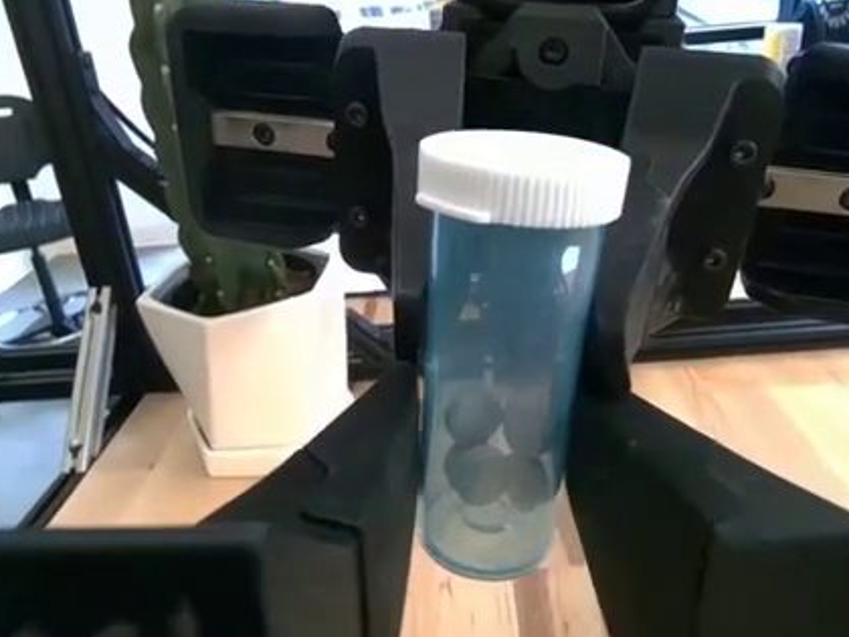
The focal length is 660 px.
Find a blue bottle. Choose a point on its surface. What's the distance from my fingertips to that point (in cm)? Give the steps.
Where the fingertips would meet: pixel (500, 390), depth ≈ 10.9 cm
Blue bottle: pixel (518, 189), depth ≈ 7.9 cm
Ahead = object depth − fingertip depth = 7.9 − 10.9 = -3.0 cm
Right of the fingertips ≈ -0.1 cm
Down from the fingertips ≈ -2.9 cm
Straight-line distance = √(ahead² + right² + down²) = √((-3.0)² + (-0.1)² + (-2.9)²) = 4.2 cm
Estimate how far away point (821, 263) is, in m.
0.152
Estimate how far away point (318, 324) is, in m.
0.450
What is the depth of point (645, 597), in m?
0.072
